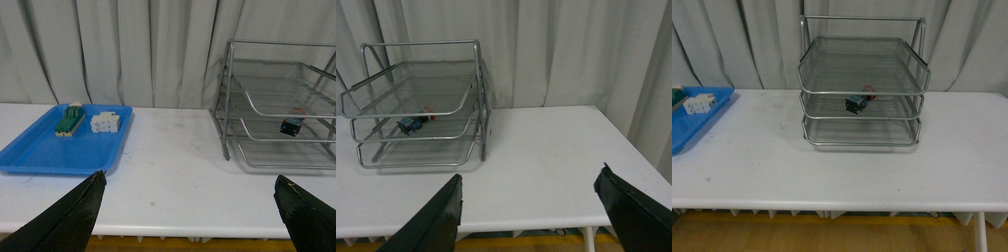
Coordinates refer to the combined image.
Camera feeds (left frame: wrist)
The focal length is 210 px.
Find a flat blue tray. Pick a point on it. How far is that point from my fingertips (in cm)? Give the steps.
Where the fingertips would meet: pixel (186, 173), depth ≈ 10.2 cm
Flat blue tray: pixel (47, 152), depth ≈ 53.1 cm
Ahead = object depth - fingertip depth = 53.1 - 10.2 = 42.9 cm
Right of the fingertips ≈ -31.6 cm
Down from the fingertips ≈ 4.0 cm
Total distance = √(ahead² + right² + down²) = √(42.9² + (-31.6)² + 4.0²) = 53.4 cm
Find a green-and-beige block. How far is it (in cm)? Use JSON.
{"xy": [69, 121], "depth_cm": 60.9}
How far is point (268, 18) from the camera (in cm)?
57.6
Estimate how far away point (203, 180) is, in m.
0.461
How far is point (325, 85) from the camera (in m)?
0.599
